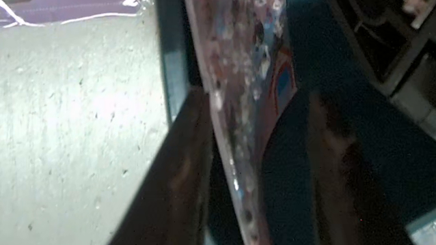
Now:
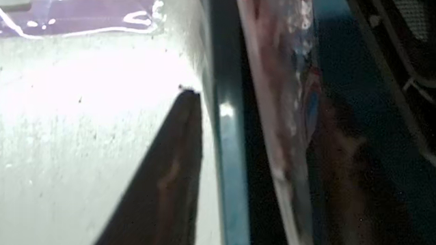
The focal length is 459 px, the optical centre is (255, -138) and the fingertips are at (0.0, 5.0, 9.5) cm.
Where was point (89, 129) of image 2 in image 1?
[91, 109]
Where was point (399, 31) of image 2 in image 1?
out of view
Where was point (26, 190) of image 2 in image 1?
[36, 169]
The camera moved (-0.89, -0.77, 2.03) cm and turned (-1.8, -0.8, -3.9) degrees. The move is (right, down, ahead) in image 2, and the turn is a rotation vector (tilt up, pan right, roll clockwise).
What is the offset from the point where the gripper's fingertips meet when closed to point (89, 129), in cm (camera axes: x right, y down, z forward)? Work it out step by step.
In image 1: (91, 109)
Lens distortion: small
Without the rotation = (91, 109) rotated by (1.8, 0.8, 3.9) degrees = (85, 78)
Parallax in y = 78 - 129 = -51 px
Pixels from centre = 78 - (-138) = 216 px
Depth = (focal length * move down - pixels from centre * move ahead) / parallax = (459 * (-0.77) - 216 * 2.03) / (-51) = (-353.43 - 438.48) / (-51) = -791.91 / (-51) = 15.5 cm
Right of the camera ≈ -5.6 cm
Down from the camera ≈ 8.5 cm
Offset = (right, down, depth) - fingertips = (-5.6, 8.5, 15.5) - (0.0, 5.0, 9.5) = (-5.6, 3.5, 6.0) cm
Between the fingers? no
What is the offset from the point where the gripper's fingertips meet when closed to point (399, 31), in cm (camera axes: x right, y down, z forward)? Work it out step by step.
In image 1: out of view, so can't triangulate
Estimated depth ≈ 11.0 cm
Right of the camera ≈ 3.4 cm
Down from the camera ≈ 3.8 cm
Offset = (right, down, depth) - fingertips = (3.4, 3.8, 11.0) - (0.0, 5.0, 9.5) = (3.4, -1.2, 1.5) cm
Between the fingers? no
